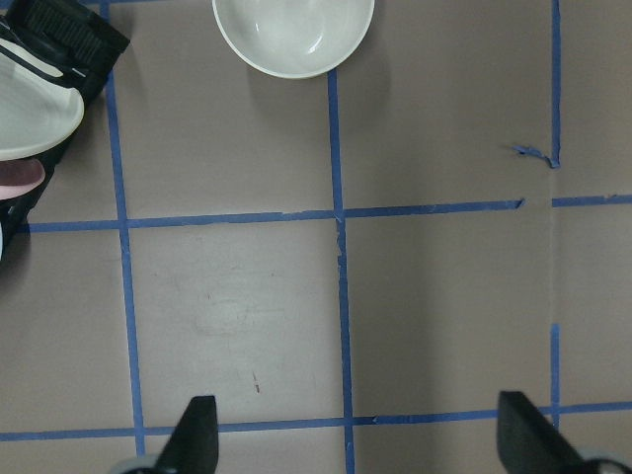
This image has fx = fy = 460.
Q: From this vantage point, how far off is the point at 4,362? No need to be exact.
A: 51 cm
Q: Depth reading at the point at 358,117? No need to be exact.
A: 50 cm
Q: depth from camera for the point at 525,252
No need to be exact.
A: 51 cm
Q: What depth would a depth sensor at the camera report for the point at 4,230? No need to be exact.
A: 49 cm
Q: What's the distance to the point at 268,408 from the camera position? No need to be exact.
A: 52 cm
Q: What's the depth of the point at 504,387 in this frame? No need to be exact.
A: 53 cm
